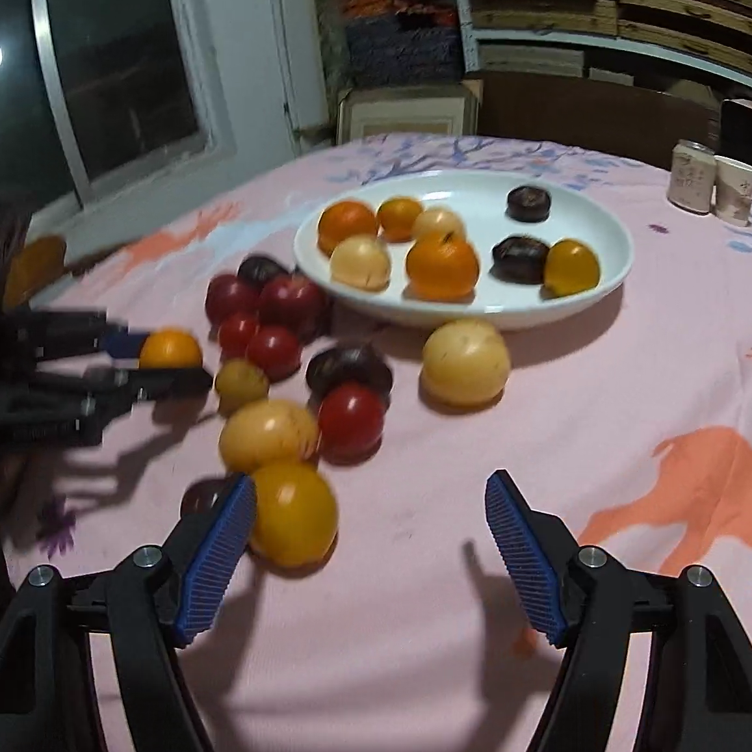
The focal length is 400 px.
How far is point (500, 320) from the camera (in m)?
0.19
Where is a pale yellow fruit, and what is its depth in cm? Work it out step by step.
Position in the image: (465, 369)
Endpoints: (422, 363), (510, 363)
Apparent size = 510 - 422 = 88 px
True size ≈ 4.1 cm
Depth = focal length * true size / apparent size = 400 * 4.1 / 88 = 18.6 cm
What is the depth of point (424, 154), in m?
0.57
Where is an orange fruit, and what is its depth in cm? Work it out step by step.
Position in the image: (440, 260)
Endpoints: (405, 266), (479, 266)
Apparent size = 479 - 405 = 74 px
True size ≈ 4.4 cm
Depth = focal length * true size / apparent size = 400 * 4.4 / 74 = 23.8 cm
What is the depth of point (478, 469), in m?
0.16
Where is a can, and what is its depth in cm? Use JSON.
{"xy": [682, 190], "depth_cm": 35.9}
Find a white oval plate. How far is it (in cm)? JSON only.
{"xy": [476, 196], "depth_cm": 36.1}
